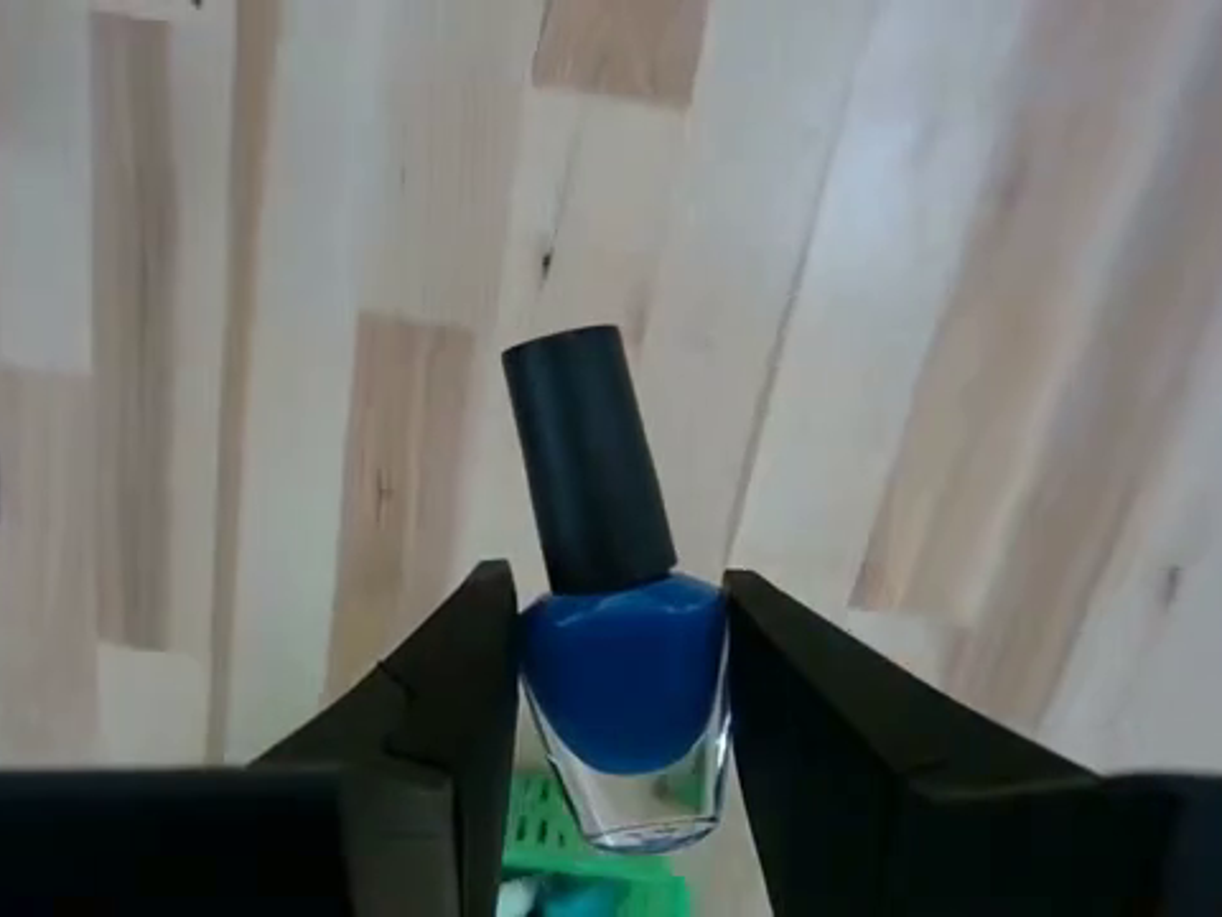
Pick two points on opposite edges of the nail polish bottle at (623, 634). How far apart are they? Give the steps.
Physical size ≈ 6.2 cm
Endpoints: (605, 326), (636, 852)
Size in pixels = √((636 - 605)² + (852 - 326)²) = 527 px
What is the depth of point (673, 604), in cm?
8.7
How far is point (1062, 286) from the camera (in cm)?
24.7
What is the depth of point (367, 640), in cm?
30.0
